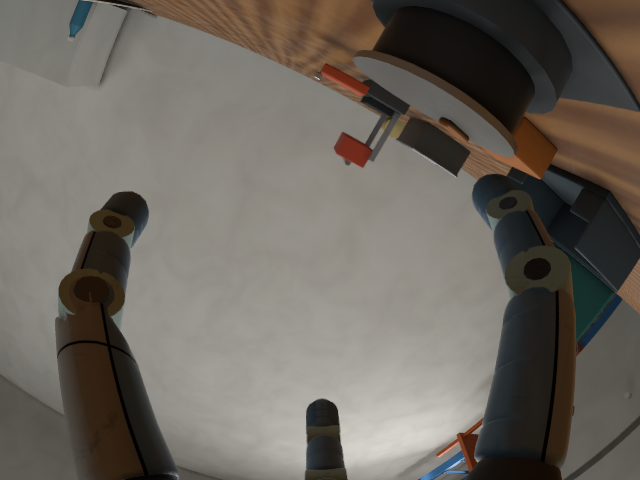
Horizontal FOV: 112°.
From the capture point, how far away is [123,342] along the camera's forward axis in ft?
0.196

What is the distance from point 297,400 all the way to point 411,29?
9.195ft

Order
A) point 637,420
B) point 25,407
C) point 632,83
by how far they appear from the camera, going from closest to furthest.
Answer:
point 632,83 < point 637,420 < point 25,407

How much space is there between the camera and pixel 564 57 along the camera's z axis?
7.9cm

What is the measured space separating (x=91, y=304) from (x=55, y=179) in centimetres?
230.8

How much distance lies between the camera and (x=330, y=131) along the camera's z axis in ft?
5.273

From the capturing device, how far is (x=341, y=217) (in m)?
1.815

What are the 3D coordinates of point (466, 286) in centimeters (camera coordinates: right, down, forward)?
(100.4, 31.9, 206.7)

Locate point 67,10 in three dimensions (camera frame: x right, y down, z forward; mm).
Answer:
(-1220, -1109, 953)

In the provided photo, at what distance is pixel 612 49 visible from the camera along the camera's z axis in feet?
0.201

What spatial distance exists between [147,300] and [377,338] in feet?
5.382

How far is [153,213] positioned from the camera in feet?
5.743

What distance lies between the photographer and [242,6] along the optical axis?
1.075ft

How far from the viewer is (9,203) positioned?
163.5cm

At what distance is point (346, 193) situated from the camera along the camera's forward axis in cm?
175.6

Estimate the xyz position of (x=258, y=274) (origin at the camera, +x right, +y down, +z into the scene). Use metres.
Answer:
(-0.374, 0.210, 1.953)

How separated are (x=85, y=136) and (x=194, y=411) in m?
2.449

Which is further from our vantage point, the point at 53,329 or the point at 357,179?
the point at 53,329

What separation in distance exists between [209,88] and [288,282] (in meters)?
1.211

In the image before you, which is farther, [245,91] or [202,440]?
[202,440]

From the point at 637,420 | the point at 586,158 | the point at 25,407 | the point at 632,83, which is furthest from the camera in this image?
the point at 25,407

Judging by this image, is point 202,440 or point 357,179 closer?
point 357,179

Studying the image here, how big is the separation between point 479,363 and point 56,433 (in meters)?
4.714
